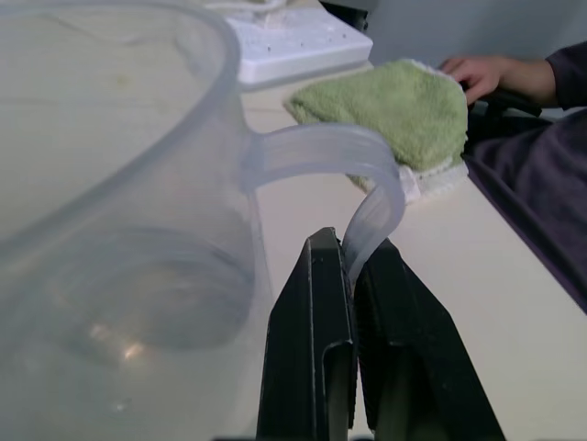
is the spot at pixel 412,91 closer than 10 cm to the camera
nope
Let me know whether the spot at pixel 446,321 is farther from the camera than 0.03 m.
yep
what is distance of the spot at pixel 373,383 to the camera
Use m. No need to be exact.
About 0.06 m from the camera.
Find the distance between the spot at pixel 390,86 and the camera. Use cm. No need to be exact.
The depth is 32 cm.
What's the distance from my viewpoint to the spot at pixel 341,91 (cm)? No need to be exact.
About 31 cm.
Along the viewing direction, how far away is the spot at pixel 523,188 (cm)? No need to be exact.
It's about 49 cm away.
